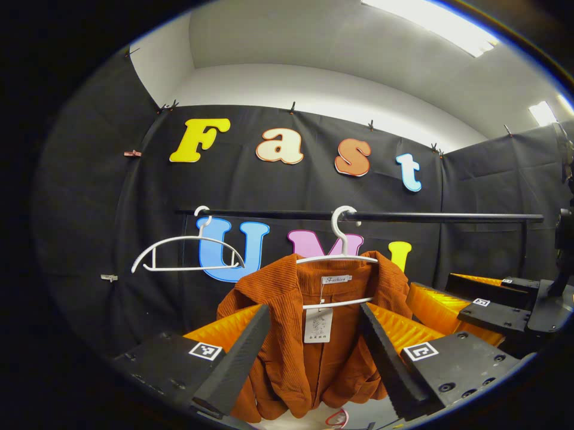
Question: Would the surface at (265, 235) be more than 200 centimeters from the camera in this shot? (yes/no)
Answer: no

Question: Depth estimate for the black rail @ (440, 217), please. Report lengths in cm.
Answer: 23.3 centimeters

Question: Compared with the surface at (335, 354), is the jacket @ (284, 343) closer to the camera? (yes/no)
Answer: yes

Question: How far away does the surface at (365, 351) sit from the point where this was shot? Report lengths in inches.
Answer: 10.6 inches

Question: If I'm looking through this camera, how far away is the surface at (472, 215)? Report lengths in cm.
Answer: 20.3 centimeters

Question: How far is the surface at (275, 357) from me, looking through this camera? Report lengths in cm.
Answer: 22.4 centimeters

